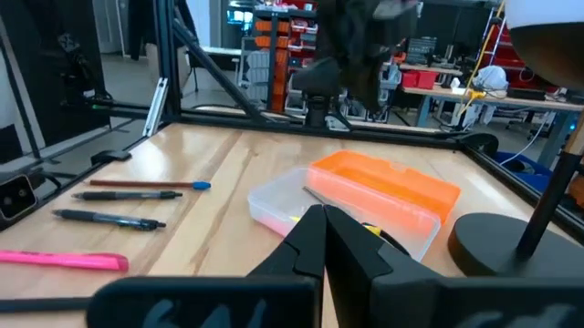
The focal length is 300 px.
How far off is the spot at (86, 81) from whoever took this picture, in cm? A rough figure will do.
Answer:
Around 69 centimetres.
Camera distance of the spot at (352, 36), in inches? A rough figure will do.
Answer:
It's about 14 inches away.
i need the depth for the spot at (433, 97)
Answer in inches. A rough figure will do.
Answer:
84 inches, roughly.
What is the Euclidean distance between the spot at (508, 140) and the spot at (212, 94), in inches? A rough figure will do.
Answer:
That's roughly 131 inches.
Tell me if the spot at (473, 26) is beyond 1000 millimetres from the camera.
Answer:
Yes
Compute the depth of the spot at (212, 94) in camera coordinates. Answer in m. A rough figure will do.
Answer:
I'd estimate 3.42 metres.
